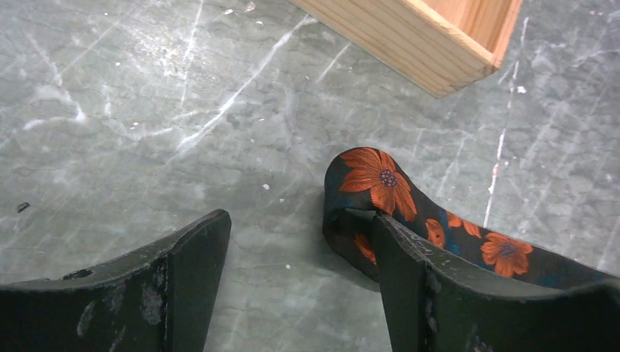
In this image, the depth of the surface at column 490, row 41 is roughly 7 in.
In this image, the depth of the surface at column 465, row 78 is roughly 7 in.
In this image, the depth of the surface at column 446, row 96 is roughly 9 in.
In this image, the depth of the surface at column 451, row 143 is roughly 9 in.
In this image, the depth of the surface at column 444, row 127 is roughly 9 in.
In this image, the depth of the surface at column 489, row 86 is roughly 9 in.
